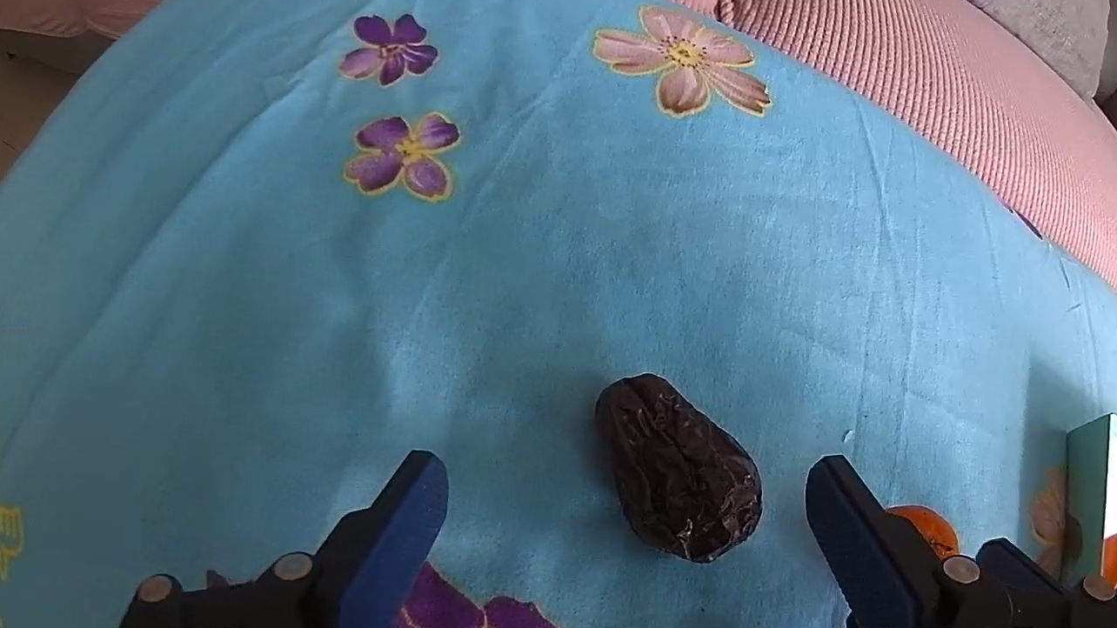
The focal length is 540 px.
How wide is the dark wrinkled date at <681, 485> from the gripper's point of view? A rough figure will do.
Around 0.03 metres.
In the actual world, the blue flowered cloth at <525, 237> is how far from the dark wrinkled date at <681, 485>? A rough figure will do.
Around 0.09 metres.
